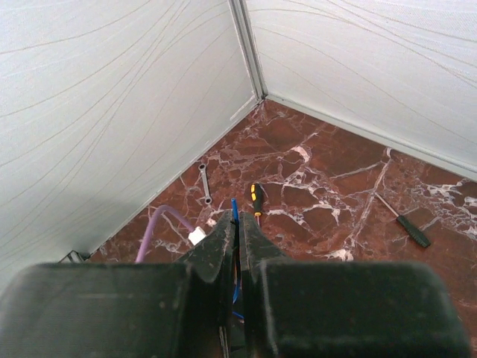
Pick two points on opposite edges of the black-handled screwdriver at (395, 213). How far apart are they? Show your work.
Physical size ≈ 14.4 cm
Opposite edges: (375, 193), (428, 246)
Apparent size = √((428 - 375)² + (246 - 193)²) = 75 px
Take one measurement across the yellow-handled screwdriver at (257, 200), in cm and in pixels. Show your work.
Physical size ≈ 8.3 cm
Opposite edges: (255, 182), (260, 216)
Apparent size = √((260 - 255)² + (216 - 182)²) = 34 px
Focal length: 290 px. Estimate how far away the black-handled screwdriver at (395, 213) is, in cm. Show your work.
Depth = focal length × physical size / apparent size = 290 × 14.4 / 75 = 55.7 cm
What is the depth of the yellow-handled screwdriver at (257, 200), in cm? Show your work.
Depth = focal length × physical size / apparent size = 290 × 8.3 / 34 = 70.8 cm
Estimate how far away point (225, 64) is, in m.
0.823
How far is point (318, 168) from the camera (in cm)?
71.0
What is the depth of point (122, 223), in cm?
78.9
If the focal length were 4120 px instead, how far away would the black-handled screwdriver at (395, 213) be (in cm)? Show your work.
Depth = focal length × physical size / apparent size = 4120 × 14.4 / 75 = 791.0 cm
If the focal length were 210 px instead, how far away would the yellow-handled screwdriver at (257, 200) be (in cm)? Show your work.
Depth = focal length × physical size / apparent size = 210 × 8.3 / 34 = 51.3 cm
